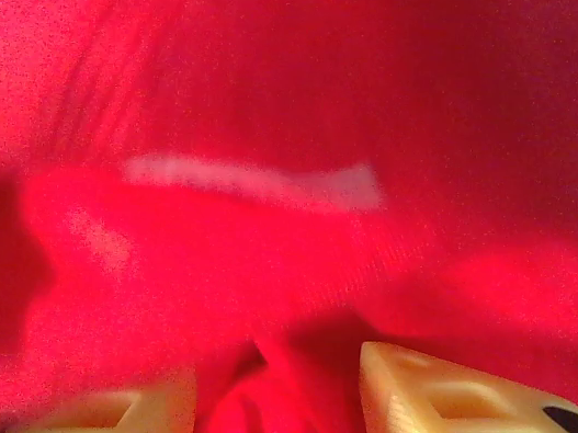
Operator: Is the spot at (x=125, y=418) in excess of 13 centimeters from the lens? (Y/N)
Robot: N
Operator: How far into the scene is the spot at (x=408, y=401), counting from the camera, in cm?
Robot: 6.8 centimeters
Operator: At what distance from the camera does the spot at (x=127, y=422) appear, in cm?
Robot: 6.3 centimeters
Operator: Give me the direct distance from the spot at (x=554, y=403) to the spot at (x=127, y=422). Answer in cm.
Robot: 6.4 centimeters
Operator: How far is the spot at (x=157, y=397) from me, looking through this camera, in cm?
Robot: 7.1 centimeters
Operator: closer one? the spot at (x=361, y=388) / the spot at (x=554, y=403)
Robot: The spot at (x=554, y=403)
